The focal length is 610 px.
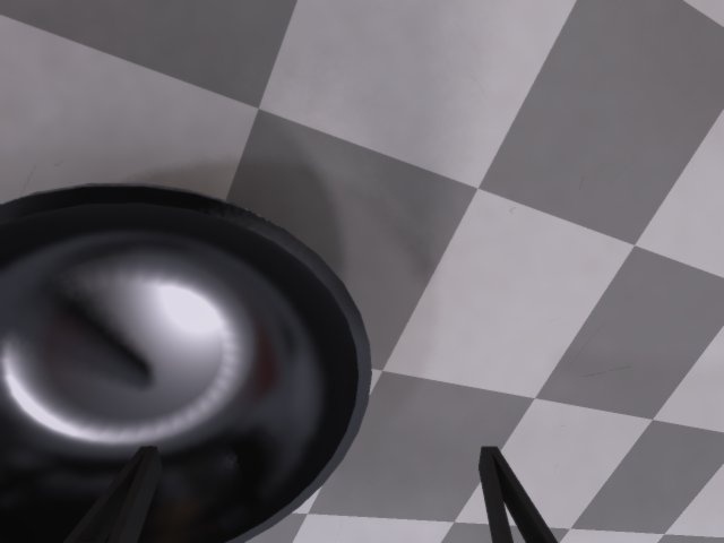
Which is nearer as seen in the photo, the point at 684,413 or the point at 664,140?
the point at 664,140

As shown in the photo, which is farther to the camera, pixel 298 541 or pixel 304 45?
pixel 298 541

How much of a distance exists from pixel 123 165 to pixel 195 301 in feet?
0.107

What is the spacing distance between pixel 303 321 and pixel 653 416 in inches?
5.68

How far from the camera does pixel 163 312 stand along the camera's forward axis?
13.3 cm

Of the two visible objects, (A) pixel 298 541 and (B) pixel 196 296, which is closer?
(B) pixel 196 296

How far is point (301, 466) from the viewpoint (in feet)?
0.482

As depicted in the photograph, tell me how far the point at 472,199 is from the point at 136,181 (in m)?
0.076

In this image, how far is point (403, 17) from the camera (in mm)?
121

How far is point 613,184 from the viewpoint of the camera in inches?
6.18

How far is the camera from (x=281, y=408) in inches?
5.89

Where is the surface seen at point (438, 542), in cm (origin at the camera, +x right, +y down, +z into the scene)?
(2.7, 9.5, 21.3)

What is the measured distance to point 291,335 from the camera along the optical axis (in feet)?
0.463

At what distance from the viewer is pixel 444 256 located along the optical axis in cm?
15.3

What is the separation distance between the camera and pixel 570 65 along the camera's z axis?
0.137 meters

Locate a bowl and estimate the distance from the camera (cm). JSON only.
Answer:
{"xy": [169, 362], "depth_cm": 14.0}

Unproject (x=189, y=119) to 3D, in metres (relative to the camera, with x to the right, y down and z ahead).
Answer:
(-0.034, -0.030, 0.118)

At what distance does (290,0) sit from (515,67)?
0.169ft
